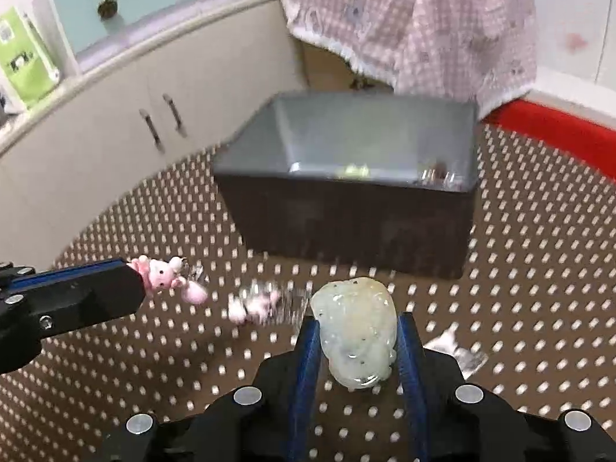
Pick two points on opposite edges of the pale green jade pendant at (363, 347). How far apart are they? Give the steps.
True span: about 4.0 cm
Edges: (345, 280), (374, 387)
Span in the image = sqrt((374 - 345)^2 + (387 - 280)^2) = 111 px
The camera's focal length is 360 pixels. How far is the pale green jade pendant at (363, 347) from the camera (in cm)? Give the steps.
Distance from the camera = focal length * true span / span in the image = 360 * 4.0 / 111 = 13.0 cm
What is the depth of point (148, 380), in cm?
17.5
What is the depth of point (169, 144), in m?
0.785
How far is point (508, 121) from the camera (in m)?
1.130
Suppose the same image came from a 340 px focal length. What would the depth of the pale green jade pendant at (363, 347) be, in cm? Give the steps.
Distance from the camera = focal length * true span / span in the image = 340 * 4.0 / 111 = 12.3 cm
